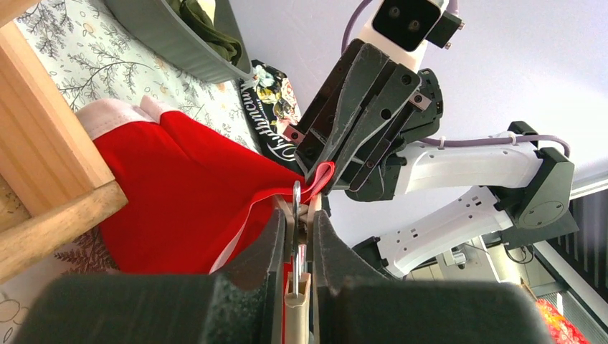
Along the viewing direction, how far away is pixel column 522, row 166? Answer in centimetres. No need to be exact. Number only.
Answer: 38
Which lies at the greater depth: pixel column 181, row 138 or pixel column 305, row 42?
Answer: pixel column 305, row 42
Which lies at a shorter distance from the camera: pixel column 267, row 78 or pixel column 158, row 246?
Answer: pixel column 158, row 246
